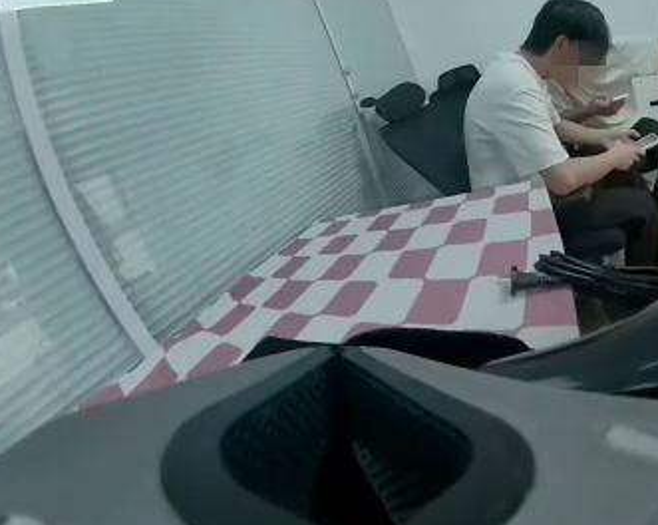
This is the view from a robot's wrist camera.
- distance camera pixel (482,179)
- Maybe 87.8 cm.
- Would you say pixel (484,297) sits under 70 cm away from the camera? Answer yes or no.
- Yes.
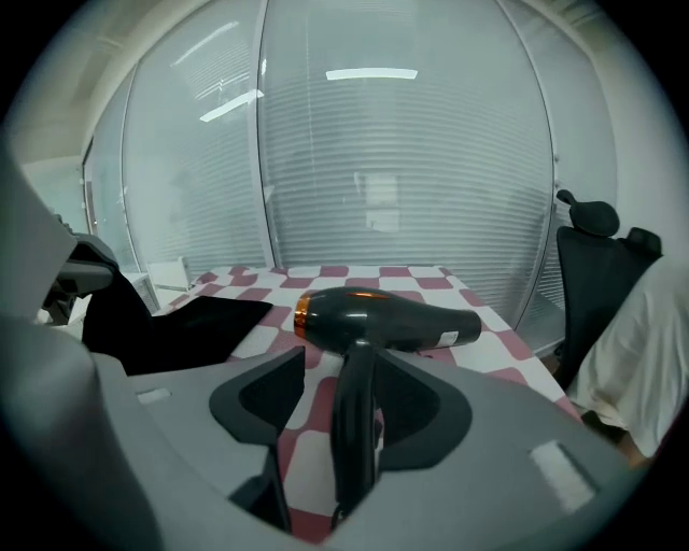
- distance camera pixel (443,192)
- Maybe 39.6 cm.
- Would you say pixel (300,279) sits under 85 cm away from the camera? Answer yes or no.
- Yes.
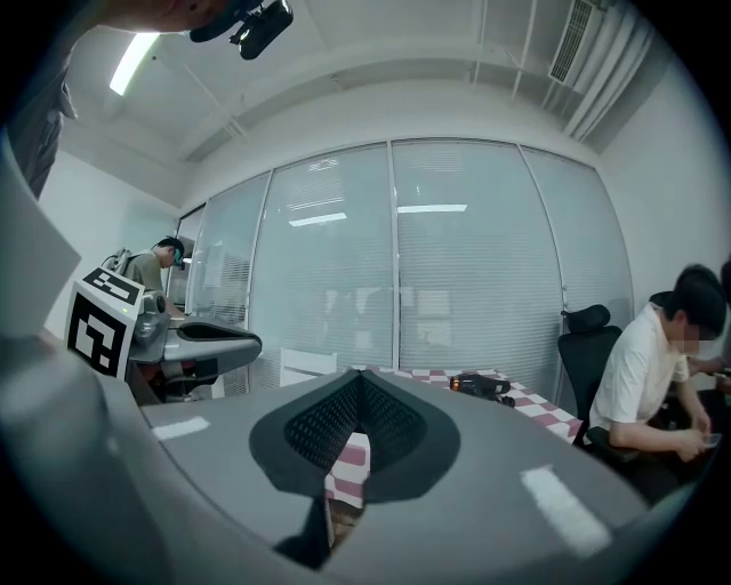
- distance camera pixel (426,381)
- Maybe 70.2 cm.
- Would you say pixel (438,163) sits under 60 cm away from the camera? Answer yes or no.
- No.
